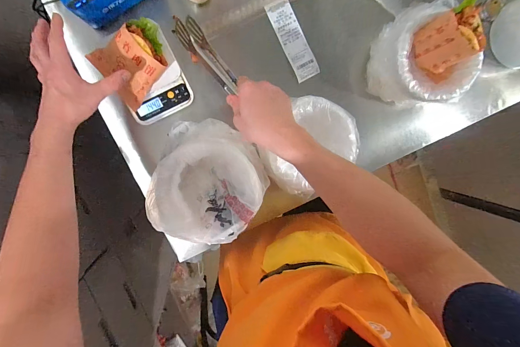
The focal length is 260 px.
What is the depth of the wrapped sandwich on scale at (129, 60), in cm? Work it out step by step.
Edges: (93, 50), (140, 106)
True span ~ 13.5 cm
Span in pixels = sqrt((140 - 93)**2 + (106 - 50)**2) = 73 px
Distance = focal length * true span / span in pixels = 260 * 13.5 / 73 = 48.1 cm
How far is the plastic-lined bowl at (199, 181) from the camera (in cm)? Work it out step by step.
Edges: (226, 123), (179, 239)
True span ~ 25.0 cm
Span in pixels = sqrt((226 - 179)**2 + (239 - 123)**2) = 125 px
Distance = focal length * true span / span in pixels = 260 * 25.0 / 125 = 52.0 cm
